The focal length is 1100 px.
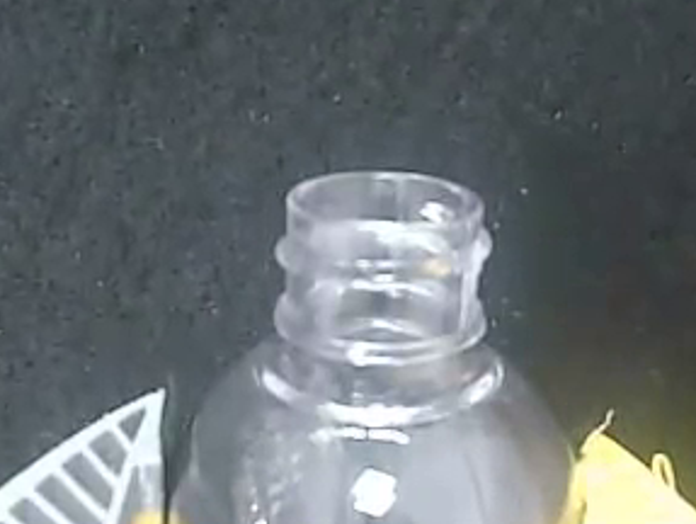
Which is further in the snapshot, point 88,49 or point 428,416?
point 88,49

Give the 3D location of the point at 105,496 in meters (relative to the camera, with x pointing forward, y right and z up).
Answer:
(0.111, -0.025, -0.024)

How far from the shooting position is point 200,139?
6.58 inches

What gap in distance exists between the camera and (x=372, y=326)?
11.3 cm

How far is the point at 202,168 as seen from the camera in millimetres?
167

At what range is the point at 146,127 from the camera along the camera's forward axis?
0.546ft

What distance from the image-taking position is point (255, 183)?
0.552 ft

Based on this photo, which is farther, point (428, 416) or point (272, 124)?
point (272, 124)

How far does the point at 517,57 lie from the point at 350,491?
8.5 centimetres

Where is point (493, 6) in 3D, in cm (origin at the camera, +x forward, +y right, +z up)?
(16.9, 2.2, 3.9)

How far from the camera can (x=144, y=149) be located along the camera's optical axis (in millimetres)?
167

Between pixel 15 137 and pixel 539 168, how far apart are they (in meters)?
0.080

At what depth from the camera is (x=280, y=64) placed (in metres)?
0.167

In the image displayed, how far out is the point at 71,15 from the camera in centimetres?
16.5

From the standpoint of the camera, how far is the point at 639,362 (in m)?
0.175

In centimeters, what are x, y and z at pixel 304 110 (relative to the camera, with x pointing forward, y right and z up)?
(16.8, -0.7, 2.3)

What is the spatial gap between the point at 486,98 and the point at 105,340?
6.9 cm

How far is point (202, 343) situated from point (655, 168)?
0.075 metres

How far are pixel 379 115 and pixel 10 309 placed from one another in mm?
64

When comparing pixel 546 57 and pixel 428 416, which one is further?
pixel 546 57
